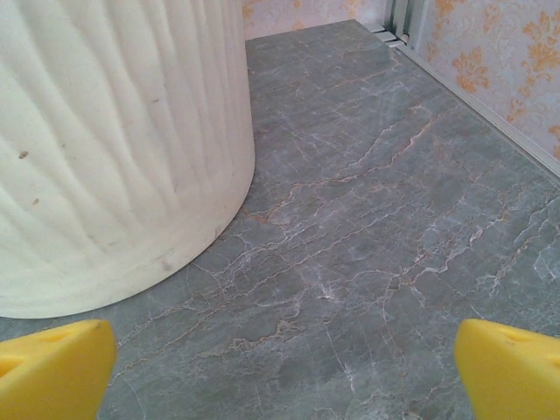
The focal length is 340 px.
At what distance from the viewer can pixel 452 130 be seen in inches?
10.25

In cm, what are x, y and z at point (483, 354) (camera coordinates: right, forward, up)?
(4.9, 8.2, -3.6)

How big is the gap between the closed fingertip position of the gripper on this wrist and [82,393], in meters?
0.051

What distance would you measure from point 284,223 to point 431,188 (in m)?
0.099

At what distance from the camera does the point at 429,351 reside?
0.510ft

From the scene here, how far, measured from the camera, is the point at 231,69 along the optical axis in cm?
16.2

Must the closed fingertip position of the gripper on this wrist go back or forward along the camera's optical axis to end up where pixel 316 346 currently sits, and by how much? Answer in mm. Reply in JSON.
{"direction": "forward", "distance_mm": 67}

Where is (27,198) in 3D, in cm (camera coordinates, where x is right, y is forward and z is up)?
(-8.5, 11.2, 0.3)

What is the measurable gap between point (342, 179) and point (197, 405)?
15.6cm

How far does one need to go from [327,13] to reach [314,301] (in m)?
0.382

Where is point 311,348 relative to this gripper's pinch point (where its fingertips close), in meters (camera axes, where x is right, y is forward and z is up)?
(0.013, 0.067, -0.031)

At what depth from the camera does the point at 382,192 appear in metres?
0.223

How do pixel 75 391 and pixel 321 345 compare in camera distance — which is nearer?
pixel 75 391

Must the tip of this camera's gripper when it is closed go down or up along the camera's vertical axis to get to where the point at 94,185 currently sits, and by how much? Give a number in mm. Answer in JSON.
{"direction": "up", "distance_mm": 43}

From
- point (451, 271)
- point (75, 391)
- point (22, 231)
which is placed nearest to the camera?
point (75, 391)

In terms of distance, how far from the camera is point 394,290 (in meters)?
0.176

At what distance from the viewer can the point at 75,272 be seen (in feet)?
0.484

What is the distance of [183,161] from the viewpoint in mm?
148

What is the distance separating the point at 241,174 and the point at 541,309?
0.564 feet

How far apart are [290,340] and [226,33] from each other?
0.144 metres

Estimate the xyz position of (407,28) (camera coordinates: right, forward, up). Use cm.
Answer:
(15.7, 43.0, 22.6)

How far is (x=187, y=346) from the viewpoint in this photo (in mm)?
165

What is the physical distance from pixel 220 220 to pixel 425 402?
0.438 ft

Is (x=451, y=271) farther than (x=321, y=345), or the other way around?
(x=451, y=271)

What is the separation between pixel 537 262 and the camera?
7.14 inches

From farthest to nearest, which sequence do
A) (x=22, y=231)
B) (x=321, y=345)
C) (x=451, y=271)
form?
1. (x=451, y=271)
2. (x=321, y=345)
3. (x=22, y=231)

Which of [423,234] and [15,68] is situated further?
[423,234]
